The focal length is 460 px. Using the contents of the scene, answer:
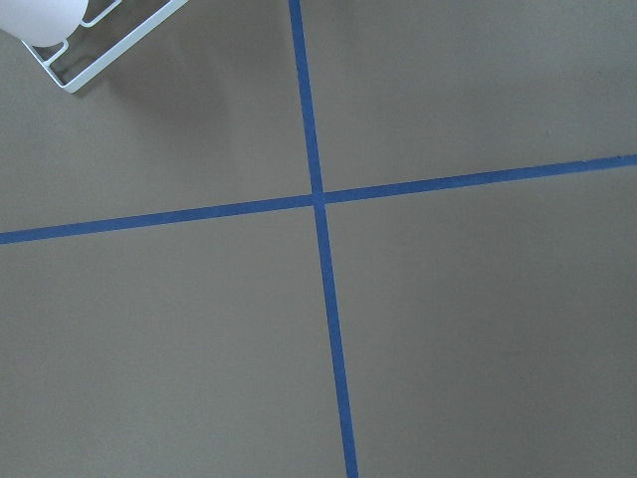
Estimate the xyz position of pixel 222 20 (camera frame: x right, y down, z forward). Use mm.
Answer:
(-84, -193, 403)

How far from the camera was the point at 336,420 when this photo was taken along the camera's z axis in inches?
15.62

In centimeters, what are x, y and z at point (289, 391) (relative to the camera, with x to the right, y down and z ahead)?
(-2.6, 12.9, 39.7)

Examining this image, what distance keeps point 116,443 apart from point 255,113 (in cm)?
30.9

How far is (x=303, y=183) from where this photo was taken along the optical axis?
0.401 meters

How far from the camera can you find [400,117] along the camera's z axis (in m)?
0.401

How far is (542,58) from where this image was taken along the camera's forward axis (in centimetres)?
40.1

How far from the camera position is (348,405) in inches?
15.63

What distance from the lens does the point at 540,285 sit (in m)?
0.398

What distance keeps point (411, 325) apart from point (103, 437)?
28.3cm

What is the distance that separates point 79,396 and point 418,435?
29.4 centimetres

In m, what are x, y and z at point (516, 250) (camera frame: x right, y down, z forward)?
(0.170, 0.007, 0.398)

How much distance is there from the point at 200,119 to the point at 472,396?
334 millimetres

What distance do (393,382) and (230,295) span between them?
0.159 metres

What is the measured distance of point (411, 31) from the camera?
402 millimetres

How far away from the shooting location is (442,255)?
0.399 metres

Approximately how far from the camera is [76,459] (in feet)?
1.304

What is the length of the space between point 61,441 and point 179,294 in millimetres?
163
